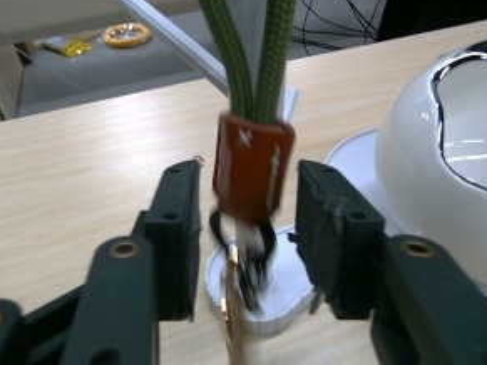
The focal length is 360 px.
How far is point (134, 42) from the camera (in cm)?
195.7
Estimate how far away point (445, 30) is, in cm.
49.5
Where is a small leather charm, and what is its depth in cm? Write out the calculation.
Pixel: (255, 144)
Endpoints: (242, 219), (257, 125)
Apparent size = √((257 − 242)² + (219 − 125)²) = 95 px
Real size ≈ 2.5 cm
Depth = focal length × real size / apparent size = 360 × 2.5 / 95 = 9.5 cm
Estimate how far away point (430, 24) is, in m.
1.27
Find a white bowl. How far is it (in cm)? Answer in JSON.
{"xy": [474, 153], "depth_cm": 23.0}
